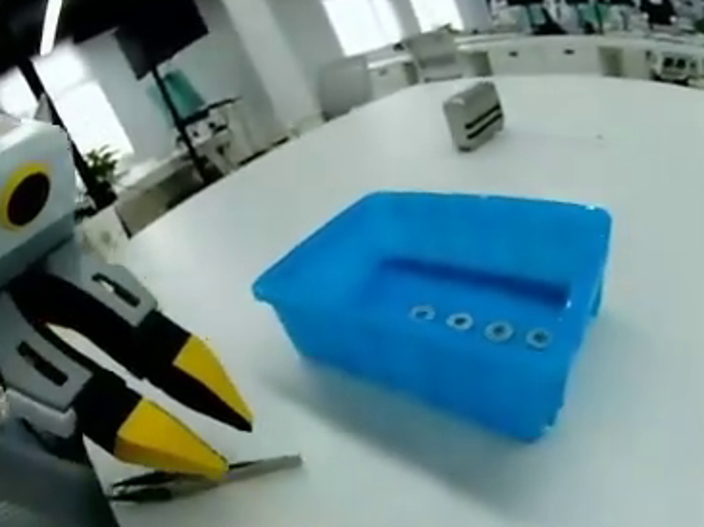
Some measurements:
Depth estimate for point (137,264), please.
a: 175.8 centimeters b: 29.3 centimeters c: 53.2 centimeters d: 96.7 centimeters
c
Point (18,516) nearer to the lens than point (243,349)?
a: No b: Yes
b
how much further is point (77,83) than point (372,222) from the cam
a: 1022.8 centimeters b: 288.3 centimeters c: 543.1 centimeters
b
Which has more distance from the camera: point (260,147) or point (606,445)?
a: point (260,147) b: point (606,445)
a
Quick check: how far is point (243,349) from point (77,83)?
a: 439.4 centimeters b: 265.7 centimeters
a
